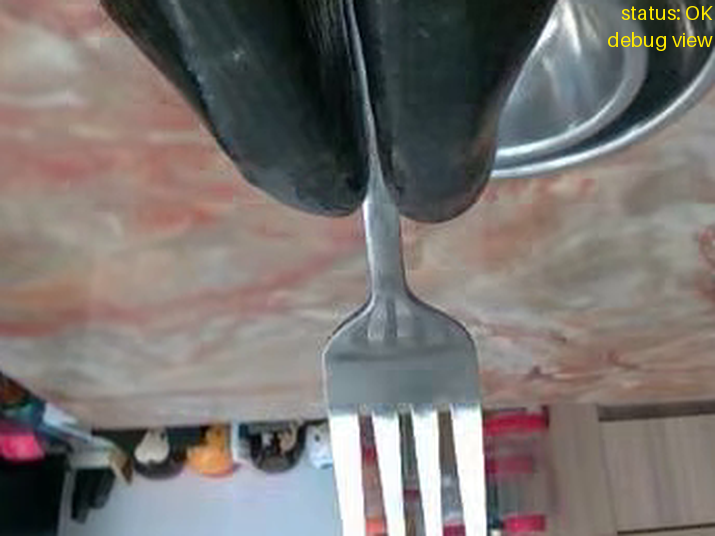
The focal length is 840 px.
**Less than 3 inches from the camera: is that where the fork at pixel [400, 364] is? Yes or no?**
no

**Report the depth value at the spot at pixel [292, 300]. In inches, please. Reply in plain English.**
The camera is 20.9 inches from the spot at pixel [292, 300].

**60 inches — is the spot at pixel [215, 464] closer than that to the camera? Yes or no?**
yes

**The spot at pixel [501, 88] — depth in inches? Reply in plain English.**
Its depth is about 2.7 inches.

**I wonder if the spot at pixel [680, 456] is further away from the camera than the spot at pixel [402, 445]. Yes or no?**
yes

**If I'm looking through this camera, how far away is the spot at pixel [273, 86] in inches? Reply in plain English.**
Its depth is about 2.7 inches.

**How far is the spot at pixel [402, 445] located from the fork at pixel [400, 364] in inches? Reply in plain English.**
Just about 0.6 inches.

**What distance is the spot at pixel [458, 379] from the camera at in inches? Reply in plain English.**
About 5.0 inches.

